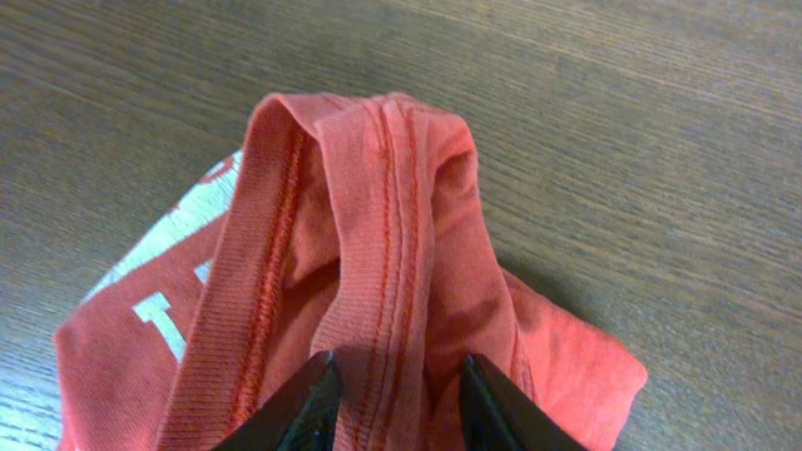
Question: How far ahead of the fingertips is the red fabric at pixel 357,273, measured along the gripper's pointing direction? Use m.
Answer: 0.015m.

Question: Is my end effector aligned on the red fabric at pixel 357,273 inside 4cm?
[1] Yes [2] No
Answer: 1

